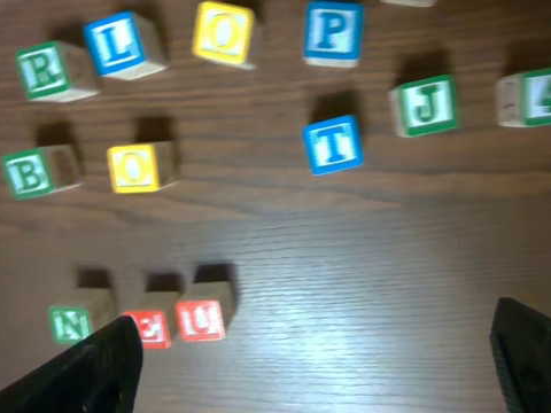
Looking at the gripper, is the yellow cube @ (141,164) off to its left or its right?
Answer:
left
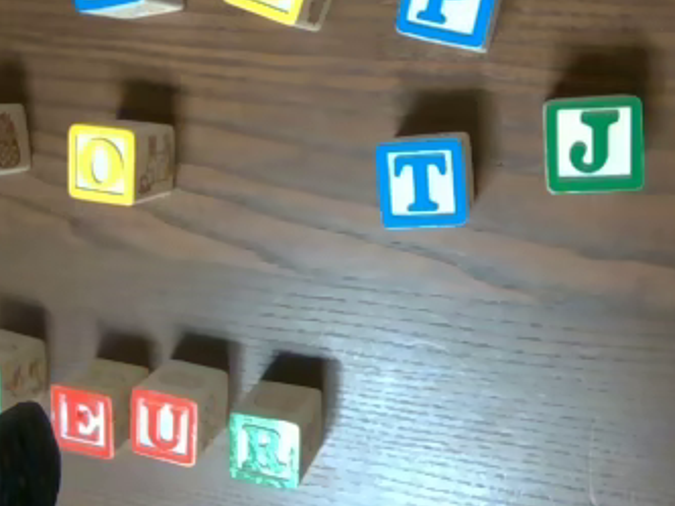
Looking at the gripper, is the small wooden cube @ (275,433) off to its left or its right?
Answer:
left
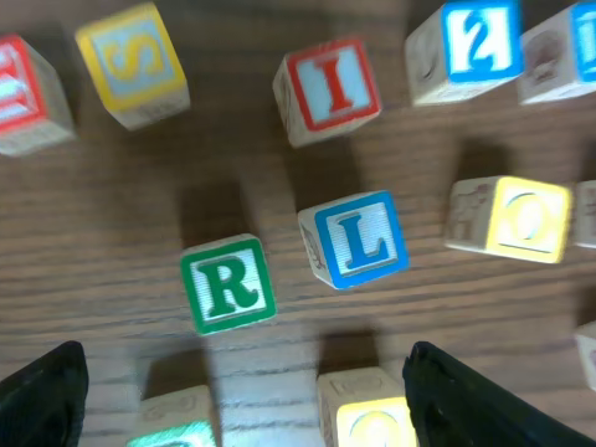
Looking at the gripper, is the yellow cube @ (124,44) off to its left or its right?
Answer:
left
